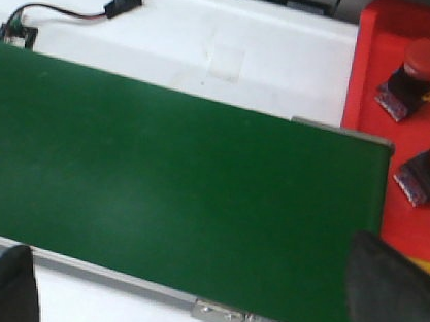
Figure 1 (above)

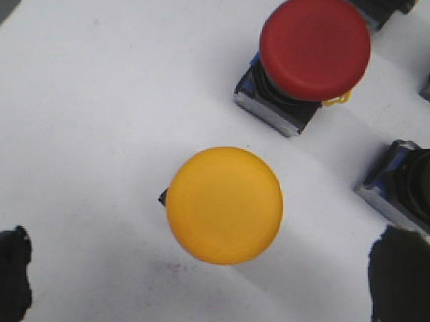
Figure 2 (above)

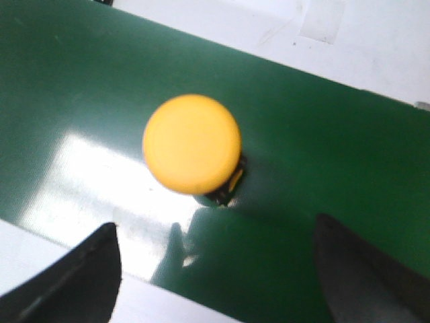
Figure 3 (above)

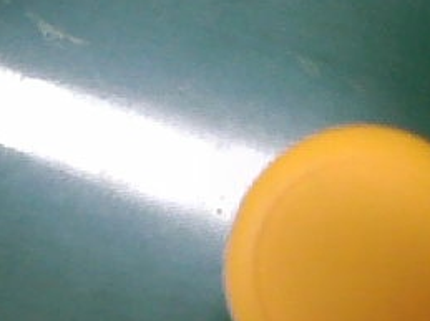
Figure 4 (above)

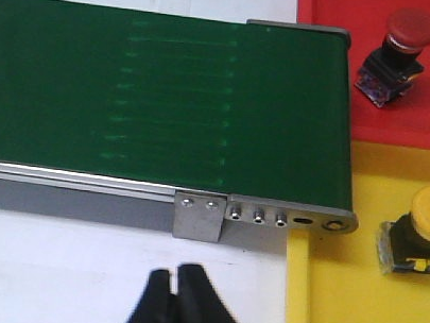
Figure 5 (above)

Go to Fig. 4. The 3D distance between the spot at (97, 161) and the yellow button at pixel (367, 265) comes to 0.09 m.
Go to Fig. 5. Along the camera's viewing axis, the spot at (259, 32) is 0.40 m out.
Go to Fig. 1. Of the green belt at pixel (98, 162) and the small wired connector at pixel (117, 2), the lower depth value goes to the green belt.
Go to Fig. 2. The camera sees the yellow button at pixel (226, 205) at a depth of 0.15 m.
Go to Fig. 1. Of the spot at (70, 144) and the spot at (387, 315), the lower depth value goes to the spot at (387, 315).
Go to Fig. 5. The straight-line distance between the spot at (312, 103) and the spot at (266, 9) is 0.18 m.
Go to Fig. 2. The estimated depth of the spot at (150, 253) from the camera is 0.22 m.
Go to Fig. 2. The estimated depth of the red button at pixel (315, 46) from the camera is 0.16 m.
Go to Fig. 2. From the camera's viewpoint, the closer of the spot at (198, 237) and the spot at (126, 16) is the spot at (198, 237).
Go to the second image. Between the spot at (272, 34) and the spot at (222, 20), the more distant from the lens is the spot at (222, 20).
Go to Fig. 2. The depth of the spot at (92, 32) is 0.23 m.
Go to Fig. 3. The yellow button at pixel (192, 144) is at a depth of 0.11 m.
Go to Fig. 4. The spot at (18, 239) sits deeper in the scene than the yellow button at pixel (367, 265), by 0.08 m.
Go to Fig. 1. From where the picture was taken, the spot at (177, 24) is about 0.50 m away.
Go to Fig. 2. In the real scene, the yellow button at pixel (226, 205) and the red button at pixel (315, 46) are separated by 0.06 m, point to point.
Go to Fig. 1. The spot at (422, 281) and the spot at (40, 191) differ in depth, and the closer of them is the spot at (422, 281).
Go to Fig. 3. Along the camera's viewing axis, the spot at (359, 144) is 0.19 m out.
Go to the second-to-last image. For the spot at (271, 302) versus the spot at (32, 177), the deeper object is the spot at (32, 177).
